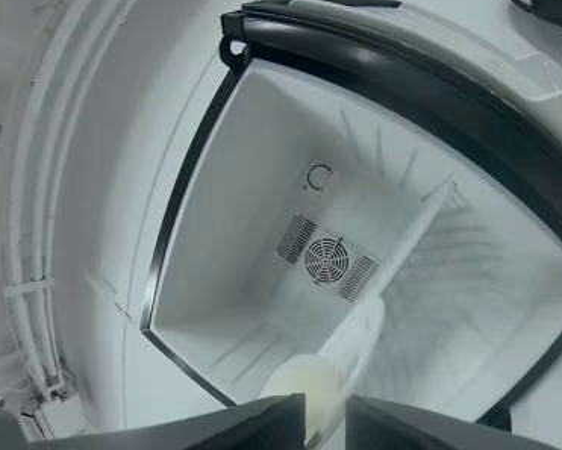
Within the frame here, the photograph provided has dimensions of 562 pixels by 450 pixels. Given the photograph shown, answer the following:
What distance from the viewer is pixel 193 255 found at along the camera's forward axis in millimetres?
314

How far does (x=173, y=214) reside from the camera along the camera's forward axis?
27.4 centimetres

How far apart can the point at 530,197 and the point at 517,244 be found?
0.086m

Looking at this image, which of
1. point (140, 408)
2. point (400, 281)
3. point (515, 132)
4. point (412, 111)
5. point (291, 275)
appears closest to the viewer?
point (515, 132)

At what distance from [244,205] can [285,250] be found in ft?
0.433

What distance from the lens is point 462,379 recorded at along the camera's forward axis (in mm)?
180

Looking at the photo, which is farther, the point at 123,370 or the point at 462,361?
the point at 123,370

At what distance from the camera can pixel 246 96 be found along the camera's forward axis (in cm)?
24.8

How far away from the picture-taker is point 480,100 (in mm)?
116

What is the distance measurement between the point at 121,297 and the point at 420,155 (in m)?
1.874

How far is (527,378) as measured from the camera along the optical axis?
0.111 metres

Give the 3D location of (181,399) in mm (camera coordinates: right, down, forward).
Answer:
(-746, 1129, 1257)

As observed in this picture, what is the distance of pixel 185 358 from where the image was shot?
0.284m

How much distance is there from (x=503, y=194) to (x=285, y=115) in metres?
0.264

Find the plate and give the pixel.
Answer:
(329,355)

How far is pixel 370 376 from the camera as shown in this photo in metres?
0.362

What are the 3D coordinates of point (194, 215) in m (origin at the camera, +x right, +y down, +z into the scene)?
(-0.105, -0.013, 0.285)

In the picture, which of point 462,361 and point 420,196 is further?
point 420,196
